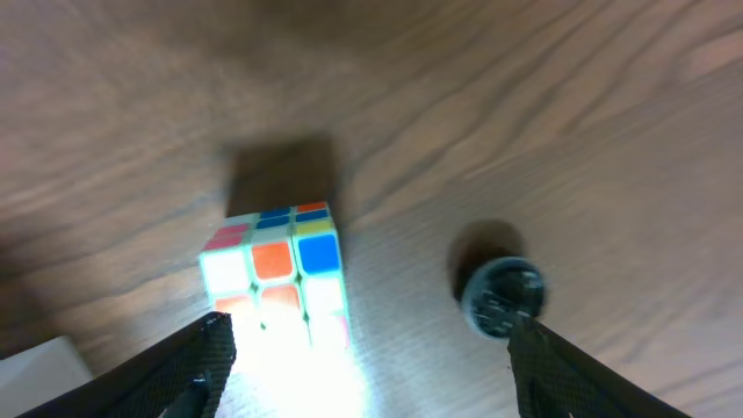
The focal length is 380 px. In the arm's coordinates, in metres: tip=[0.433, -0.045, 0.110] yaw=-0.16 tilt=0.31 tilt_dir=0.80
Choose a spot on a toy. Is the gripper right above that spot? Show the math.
Toy: pixel (269, 259)
Going straight down, the gripper lands at: (340, 262)
Gap right in the picture ≈ -0.029 m
Gap up in the picture ≈ 0.003 m
Picture right, in the arm's axes = (cos(yaw), sin(yaw)) = (cos(-0.16), sin(-0.16)) = (0.987, -0.159)
Picture up, in the arm's axes = (-sin(yaw), cos(yaw)) = (0.159, 0.987)
Move = gap right × picture right + gap up × picture up = -0.029 × (0.987, -0.159) + 0.003 × (0.159, 0.987) = (-0.028, 0.008) m
Goal = tip + move = (0.433, -0.045) + (-0.028, 0.008) = (0.405, -0.037) m
Length of the move = √((-0.028)² + 0.008²) = 0.029 m
Lined up (within 0.02 m)? 0.029 ≥ 0.02, so no
